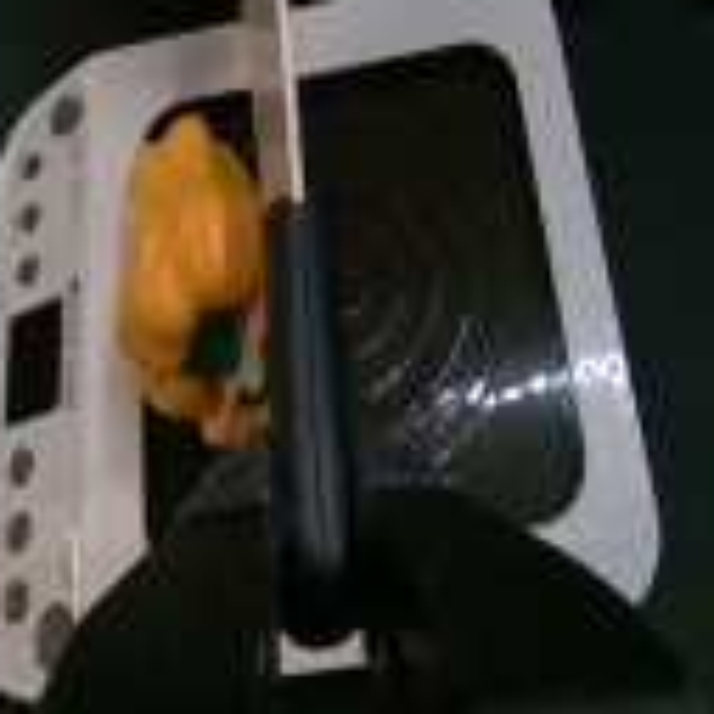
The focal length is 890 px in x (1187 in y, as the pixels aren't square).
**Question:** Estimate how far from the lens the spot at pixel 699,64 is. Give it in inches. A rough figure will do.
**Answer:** 12 inches.

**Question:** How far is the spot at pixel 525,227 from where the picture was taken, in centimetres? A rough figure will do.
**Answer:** 25 centimetres.

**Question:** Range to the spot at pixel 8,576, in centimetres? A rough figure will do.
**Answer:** 23 centimetres.

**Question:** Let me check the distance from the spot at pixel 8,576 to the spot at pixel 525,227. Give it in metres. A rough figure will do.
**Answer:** 0.16 metres.

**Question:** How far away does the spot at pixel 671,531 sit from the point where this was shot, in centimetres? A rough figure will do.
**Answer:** 24 centimetres.

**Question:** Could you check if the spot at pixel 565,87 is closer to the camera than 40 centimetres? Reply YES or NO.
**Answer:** YES.

